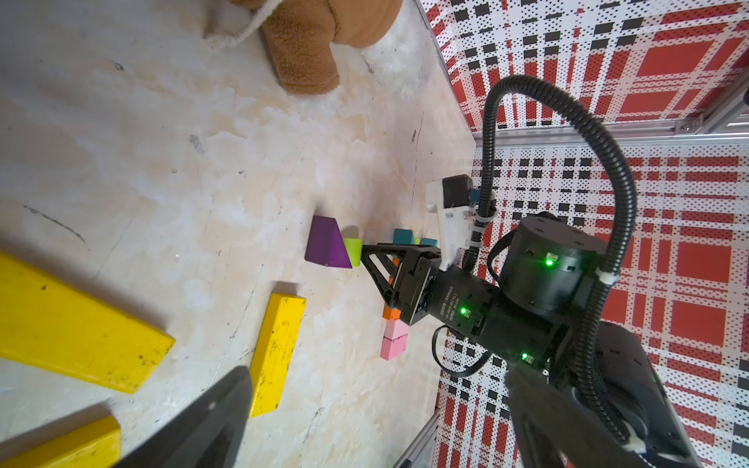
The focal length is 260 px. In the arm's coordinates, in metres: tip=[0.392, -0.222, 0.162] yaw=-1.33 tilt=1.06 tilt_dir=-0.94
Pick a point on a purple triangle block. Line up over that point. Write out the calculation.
Purple triangle block: pixel (326, 252)
Going straight down, the gripper lands at: (186, 300)
Gap right in the picture ≈ 0.102 m
Gap up in the picture ≈ 0.014 m
Picture right, in the arm's axes = (cos(yaw), sin(yaw)) = (cos(-1.33), sin(-1.33)) = (0.238, -0.971)
Picture up, in the arm's axes = (-sin(yaw), cos(yaw)) = (0.971, 0.238)
Move = gap right × picture right + gap up × picture up = 0.102 × (0.238, -0.971) + 0.014 × (0.971, 0.238) = (0.038, -0.096) m
New position = tip + move = (0.392, -0.222) + (0.038, -0.096) = (0.430, -0.318) m
Length of the move = √(0.038² + (-0.096)²) = 0.103 m
Lined up before moving (within 0.02 m)? 0.103 ≥ 0.02, so no
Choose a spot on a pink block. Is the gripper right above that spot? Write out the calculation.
Pink block: pixel (393, 346)
Going straight down, the gripper lands at: (186, 300)
Gap right in the picture ≈ 0.263 m
Gap up in the picture ≈ -0.154 m
Picture right, in the arm's axes = (cos(yaw), sin(yaw)) = (cos(-1.33), sin(-1.33)) = (0.238, -0.971)
Picture up, in the arm's axes = (-sin(yaw), cos(yaw)) = (0.971, 0.238)
Move = gap right × picture right + gap up × picture up = 0.263 × (0.238, -0.971) + (-0.154) × (0.971, 0.238) = (-0.087, -0.292) m
New position = tip + move = (0.392, -0.222) + (-0.087, -0.292) = (0.305, -0.514) m
Length of the move = √((-0.087)² + (-0.292)²) = 0.305 m
Lined up (within 0.02 m)? 0.305 ≥ 0.02, so no
